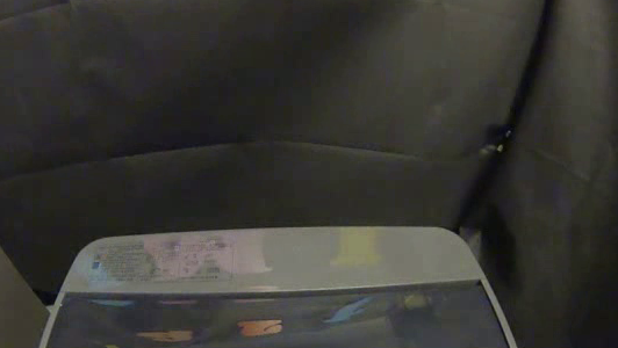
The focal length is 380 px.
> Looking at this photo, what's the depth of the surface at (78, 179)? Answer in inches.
Approx. 20.9 in
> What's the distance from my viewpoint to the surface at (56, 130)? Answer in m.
Approx. 0.478 m
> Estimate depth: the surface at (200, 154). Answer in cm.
Approx. 56.5 cm
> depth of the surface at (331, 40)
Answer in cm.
Approx. 51.2 cm
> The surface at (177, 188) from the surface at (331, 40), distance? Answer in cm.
Approx. 35.3 cm
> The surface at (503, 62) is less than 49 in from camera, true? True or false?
True
